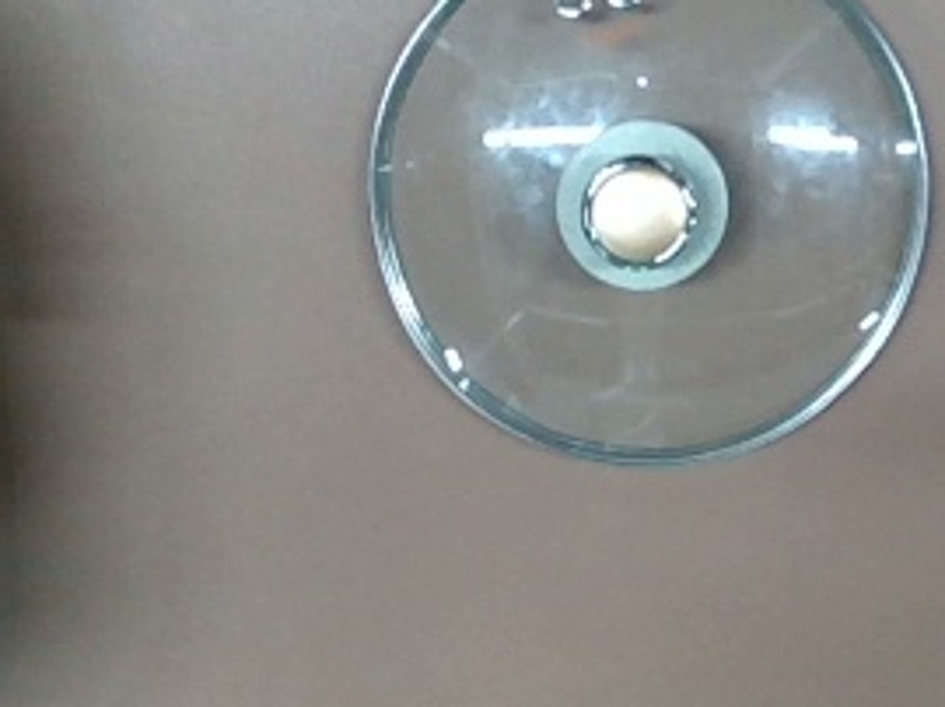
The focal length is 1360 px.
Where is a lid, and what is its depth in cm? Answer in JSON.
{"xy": [652, 183], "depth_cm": 53.0}
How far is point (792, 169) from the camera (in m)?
0.584
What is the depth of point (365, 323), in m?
0.608
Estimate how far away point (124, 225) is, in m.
0.603
